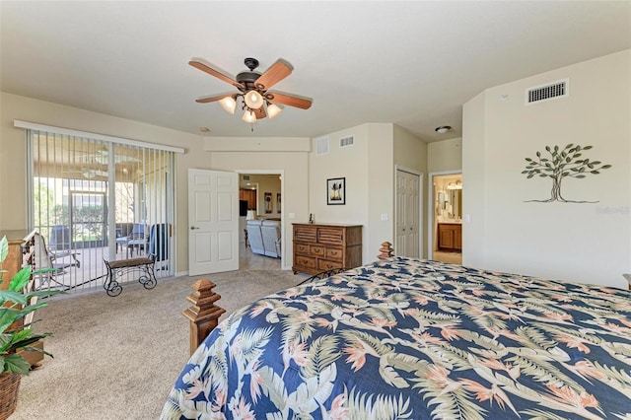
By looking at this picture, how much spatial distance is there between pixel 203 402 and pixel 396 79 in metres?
3.20

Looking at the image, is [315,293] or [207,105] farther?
[207,105]

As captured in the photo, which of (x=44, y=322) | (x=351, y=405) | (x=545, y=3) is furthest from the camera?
(x=44, y=322)

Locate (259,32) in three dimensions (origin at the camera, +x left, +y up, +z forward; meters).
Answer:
(0.45, 1.43, 2.14)

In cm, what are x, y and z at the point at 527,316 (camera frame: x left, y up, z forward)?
(-91, -46, 114)

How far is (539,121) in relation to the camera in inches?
114

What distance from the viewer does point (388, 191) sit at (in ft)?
14.6

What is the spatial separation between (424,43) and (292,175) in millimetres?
3473

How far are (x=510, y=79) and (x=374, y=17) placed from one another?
1979 millimetres

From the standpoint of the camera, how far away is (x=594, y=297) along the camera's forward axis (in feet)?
4.69

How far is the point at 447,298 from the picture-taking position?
1.37 meters

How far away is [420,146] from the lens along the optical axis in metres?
5.47

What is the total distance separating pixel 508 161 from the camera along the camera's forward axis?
307cm

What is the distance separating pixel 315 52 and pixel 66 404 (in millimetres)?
3172

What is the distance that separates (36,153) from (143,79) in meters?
2.08

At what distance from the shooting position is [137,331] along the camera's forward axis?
260cm

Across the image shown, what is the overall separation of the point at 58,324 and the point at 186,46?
120 inches

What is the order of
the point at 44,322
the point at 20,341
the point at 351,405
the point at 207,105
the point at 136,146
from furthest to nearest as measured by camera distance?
the point at 136,146, the point at 207,105, the point at 44,322, the point at 20,341, the point at 351,405

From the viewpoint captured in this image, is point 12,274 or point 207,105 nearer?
point 12,274

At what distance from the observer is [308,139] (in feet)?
17.4

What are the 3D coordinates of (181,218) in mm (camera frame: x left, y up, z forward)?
(2483, -156, 4938)

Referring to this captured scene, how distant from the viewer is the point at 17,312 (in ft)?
4.44

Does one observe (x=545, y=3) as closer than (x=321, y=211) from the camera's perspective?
Yes
